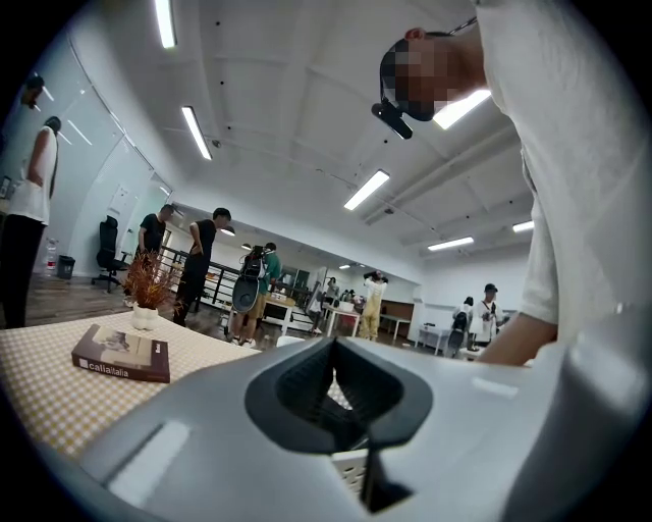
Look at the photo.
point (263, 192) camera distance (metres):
3.55
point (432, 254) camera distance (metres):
4.72
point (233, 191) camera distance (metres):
3.31
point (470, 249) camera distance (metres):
3.56
